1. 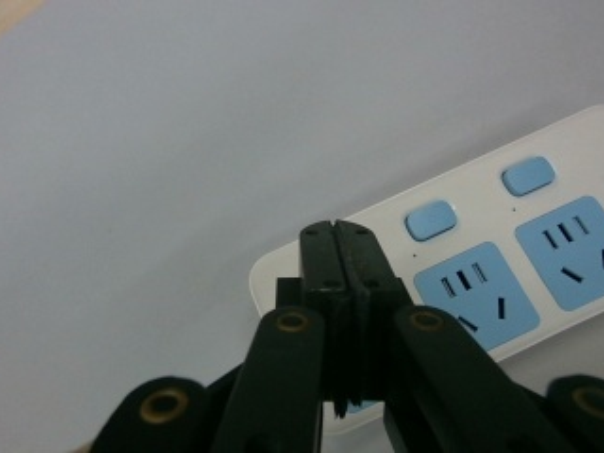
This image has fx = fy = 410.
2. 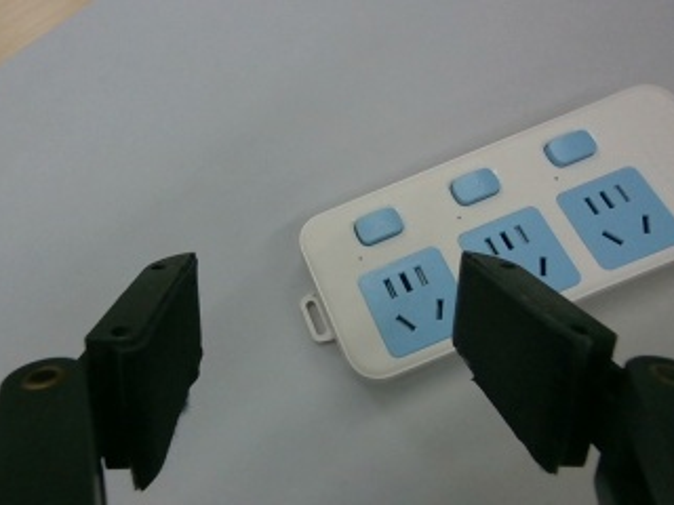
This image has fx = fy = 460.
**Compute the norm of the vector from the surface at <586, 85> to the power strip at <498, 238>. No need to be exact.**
Roughly 5 inches in a straight line.

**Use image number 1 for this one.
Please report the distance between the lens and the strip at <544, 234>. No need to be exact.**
6 inches from the camera.

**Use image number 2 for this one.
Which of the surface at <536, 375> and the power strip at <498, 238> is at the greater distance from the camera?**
It's the power strip at <498, 238>.

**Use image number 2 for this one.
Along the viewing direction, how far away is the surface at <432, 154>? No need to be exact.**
Roughly 9 inches.

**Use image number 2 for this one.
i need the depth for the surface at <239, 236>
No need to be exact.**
Depth: 9 inches.

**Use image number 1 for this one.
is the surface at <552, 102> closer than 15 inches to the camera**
yes

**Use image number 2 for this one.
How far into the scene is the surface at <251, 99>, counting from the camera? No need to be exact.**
Depth: 10 inches.

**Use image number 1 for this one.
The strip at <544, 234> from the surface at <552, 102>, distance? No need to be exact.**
Straight line: 4 inches.

